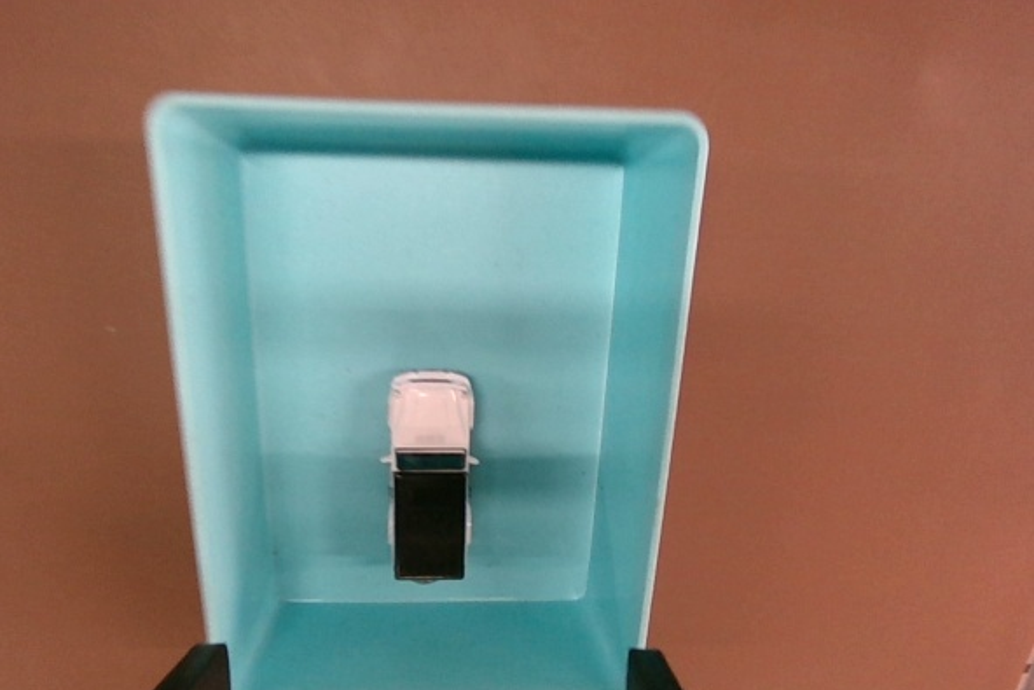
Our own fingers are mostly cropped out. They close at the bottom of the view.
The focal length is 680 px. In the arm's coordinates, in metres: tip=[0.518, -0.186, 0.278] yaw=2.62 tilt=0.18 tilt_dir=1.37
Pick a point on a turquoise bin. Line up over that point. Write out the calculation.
Turquoise bin: pixel (353, 243)
Where the gripper would land: (432, 408)
Gap right in the picture ≈ -0.043 m
Gap up in the picture ≈ 0.092 m
Picture right, in the arm's axes = (cos(yaw), sin(yaw)) = (cos(2.62), sin(2.62)) = (-0.867, 0.498)
Picture up, in the arm's axes = (-sin(yaw), cos(yaw)) = (-0.498, -0.867)
Move = gap right × picture right + gap up × picture up = -0.043 × (-0.867, 0.498) + 0.092 × (-0.498, -0.867) = (-0.009, -0.101) m
Target = tip + move = (0.518, -0.186) + (-0.009, -0.101) = (0.509, -0.287) m
Distance to move = √((-0.009)² + (-0.101)²) = 0.101 m
Lined up to begin with (within 0.02 m)? 0.101 ≥ 0.02, so no
